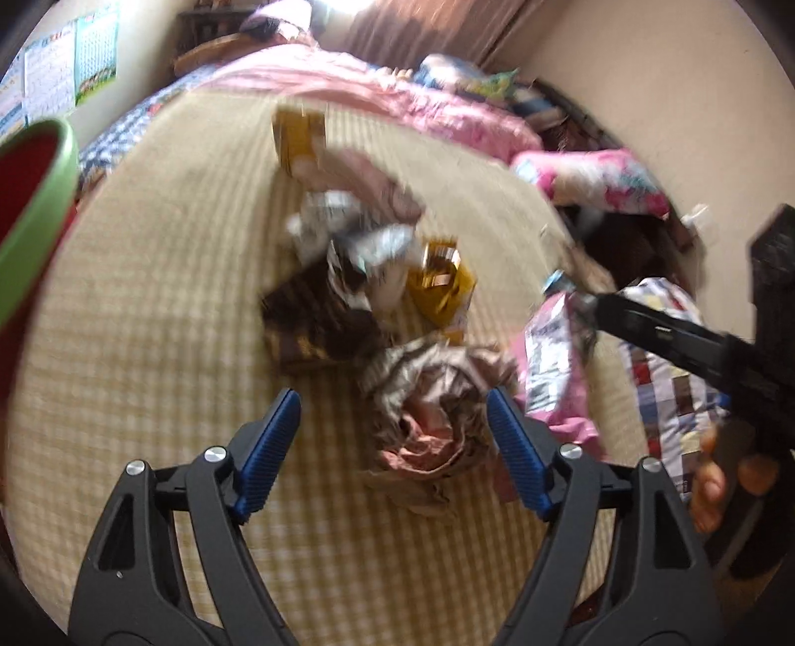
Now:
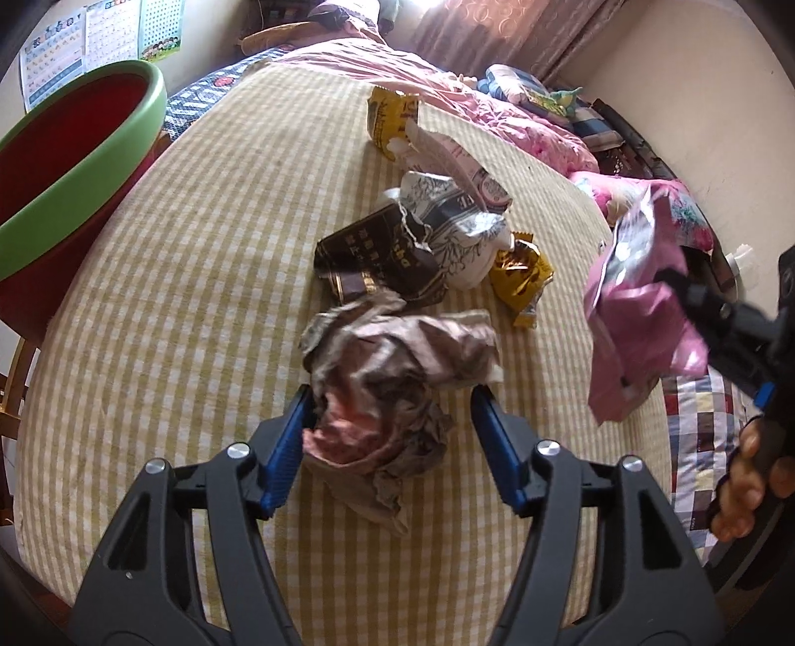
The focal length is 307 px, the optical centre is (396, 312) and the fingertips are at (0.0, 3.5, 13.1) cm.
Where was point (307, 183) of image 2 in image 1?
[213, 225]
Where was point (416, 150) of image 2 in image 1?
[322, 171]
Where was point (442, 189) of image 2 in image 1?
[341, 215]
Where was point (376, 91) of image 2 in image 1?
[279, 114]
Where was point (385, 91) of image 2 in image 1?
[288, 112]
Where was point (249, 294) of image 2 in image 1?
[165, 356]
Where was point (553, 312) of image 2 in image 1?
[490, 317]
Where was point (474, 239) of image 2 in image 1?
[379, 265]
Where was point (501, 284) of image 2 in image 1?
[423, 302]
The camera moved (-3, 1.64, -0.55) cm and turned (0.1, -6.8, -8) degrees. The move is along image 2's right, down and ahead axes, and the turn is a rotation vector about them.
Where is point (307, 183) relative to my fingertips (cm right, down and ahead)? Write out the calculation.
Match in image 1: (213, 225)
Lens distortion: too large to triangulate
Estimated depth ≈ 18.9 cm
Right of the camera ≈ -6.0 cm
Down from the camera ≈ -8.7 cm
From the fingertips = (right, down, depth) − fingertips = (-6.0, -8.7, 18.9) − (0.0, 3.5, 13.1) = (-6.0, -12.2, 5.8) cm
Between the fingers? no
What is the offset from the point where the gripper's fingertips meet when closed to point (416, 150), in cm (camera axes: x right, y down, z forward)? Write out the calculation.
Match in image 1: (322, 171)
Lens distortion: too large to triangulate
Estimated depth ≈ 21.0 cm
Right of the camera ≈ 1.5 cm
Down from the camera ≈ -12.2 cm
From the fingertips = (right, down, depth) − fingertips = (1.5, -12.2, 21.0) − (0.0, 3.5, 13.1) = (1.5, -15.7, 7.9) cm
Between the fingers? no
